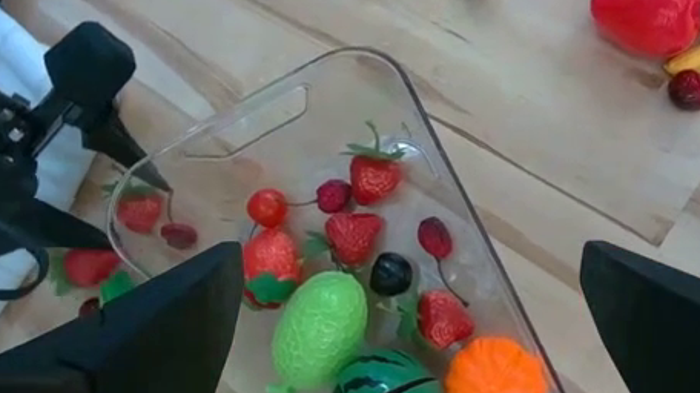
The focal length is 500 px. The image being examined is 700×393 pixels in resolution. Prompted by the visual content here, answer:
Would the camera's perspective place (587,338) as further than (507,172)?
No

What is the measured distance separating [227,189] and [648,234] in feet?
0.891

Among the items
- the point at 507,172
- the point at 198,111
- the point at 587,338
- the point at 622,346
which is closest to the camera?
the point at 622,346

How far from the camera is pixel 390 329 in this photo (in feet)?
0.975

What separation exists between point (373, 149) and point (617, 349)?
24.8 cm

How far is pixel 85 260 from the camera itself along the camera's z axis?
370mm

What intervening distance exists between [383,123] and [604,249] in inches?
9.49

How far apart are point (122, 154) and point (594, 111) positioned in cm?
29.9

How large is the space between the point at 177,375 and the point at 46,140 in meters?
0.285

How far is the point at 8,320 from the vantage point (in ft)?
1.354

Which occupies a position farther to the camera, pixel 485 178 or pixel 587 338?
pixel 485 178

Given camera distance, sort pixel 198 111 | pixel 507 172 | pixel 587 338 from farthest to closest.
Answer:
pixel 198 111 → pixel 507 172 → pixel 587 338

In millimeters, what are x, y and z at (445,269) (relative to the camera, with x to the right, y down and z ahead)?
(59, 44, 305)

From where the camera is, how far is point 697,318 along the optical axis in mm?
73

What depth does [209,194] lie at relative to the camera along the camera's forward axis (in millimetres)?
368

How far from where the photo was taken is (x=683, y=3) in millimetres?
238

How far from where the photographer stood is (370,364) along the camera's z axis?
10.32 inches

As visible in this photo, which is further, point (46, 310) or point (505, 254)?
point (46, 310)

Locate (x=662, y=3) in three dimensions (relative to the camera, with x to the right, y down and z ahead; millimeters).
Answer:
(160, -98, 241)

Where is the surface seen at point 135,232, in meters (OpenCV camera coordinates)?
(-0.158, 0.026, 0.382)

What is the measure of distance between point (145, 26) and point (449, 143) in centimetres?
27.1

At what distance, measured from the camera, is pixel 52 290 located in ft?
1.321

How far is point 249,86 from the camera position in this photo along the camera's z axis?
37.0 centimetres
